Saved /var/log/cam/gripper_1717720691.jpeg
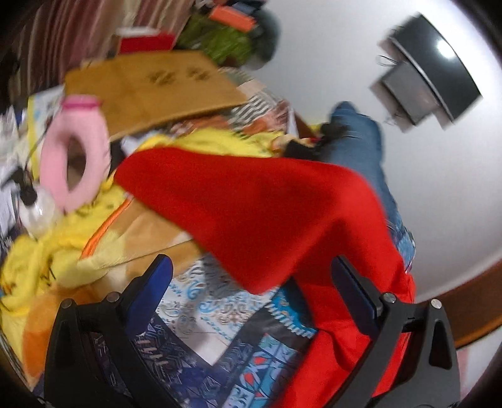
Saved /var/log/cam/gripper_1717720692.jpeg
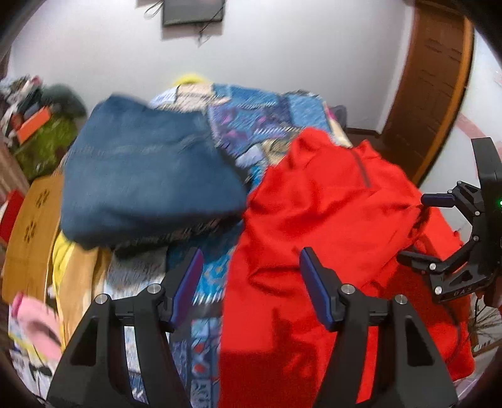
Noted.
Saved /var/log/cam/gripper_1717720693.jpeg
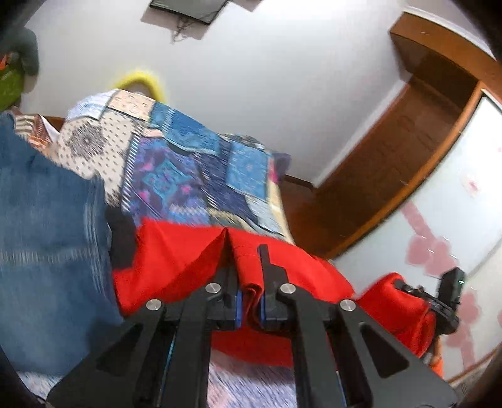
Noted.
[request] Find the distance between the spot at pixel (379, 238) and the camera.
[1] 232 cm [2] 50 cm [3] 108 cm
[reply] 3
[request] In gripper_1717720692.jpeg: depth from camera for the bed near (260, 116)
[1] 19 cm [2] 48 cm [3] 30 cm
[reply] 2
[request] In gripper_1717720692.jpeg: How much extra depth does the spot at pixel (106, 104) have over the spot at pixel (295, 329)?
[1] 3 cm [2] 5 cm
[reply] 2
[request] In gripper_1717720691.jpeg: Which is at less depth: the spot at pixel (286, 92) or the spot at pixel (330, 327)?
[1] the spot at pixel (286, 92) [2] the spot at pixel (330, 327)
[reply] 2
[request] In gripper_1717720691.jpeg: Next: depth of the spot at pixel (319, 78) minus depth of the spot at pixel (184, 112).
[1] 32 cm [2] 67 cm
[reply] 2
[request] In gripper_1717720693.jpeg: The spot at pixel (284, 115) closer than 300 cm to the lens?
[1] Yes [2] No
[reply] 1
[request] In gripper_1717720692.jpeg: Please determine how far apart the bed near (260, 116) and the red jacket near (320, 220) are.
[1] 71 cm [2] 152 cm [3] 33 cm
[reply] 3
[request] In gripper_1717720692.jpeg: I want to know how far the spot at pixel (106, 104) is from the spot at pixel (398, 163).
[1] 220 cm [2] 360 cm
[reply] 1
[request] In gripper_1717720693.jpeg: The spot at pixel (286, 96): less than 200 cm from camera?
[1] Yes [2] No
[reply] 1
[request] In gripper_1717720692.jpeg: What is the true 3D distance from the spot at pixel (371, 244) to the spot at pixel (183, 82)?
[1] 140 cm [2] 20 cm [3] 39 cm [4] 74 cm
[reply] 1
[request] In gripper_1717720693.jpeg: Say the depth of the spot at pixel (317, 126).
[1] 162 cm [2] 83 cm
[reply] 1
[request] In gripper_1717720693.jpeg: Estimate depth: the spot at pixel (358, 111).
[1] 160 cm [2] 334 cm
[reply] 1
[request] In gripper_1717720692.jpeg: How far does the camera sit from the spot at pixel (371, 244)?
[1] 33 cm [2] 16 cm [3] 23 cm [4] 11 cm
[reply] 3
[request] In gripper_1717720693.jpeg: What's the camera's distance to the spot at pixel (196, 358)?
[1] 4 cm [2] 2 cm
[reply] 1
